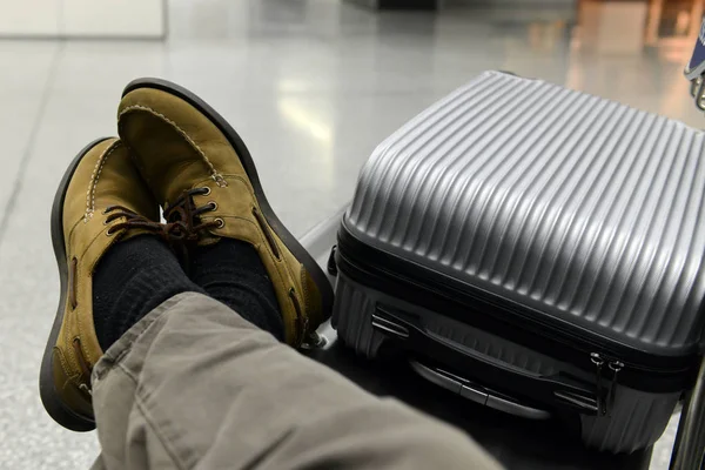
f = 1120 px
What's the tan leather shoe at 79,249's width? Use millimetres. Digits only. 103
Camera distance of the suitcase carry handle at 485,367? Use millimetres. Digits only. 978
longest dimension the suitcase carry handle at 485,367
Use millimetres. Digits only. 208
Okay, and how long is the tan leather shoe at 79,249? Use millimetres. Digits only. 282
